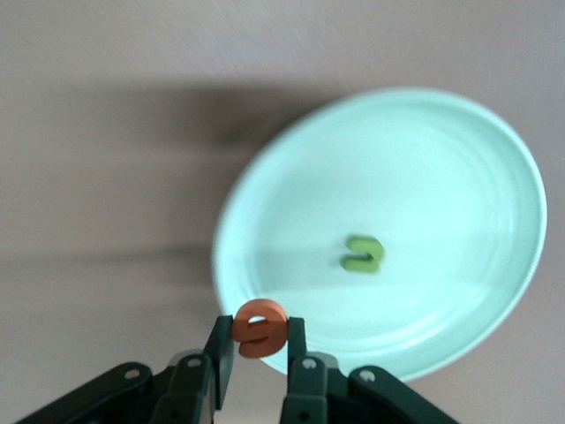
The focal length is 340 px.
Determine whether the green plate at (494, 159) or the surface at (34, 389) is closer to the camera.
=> the green plate at (494, 159)
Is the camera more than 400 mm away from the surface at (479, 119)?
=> nope
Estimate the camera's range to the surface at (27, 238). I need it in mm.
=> about 205 mm
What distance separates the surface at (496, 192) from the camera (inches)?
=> about 8 in
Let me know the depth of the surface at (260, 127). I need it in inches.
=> about 8 in
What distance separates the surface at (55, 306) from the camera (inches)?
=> about 9 in
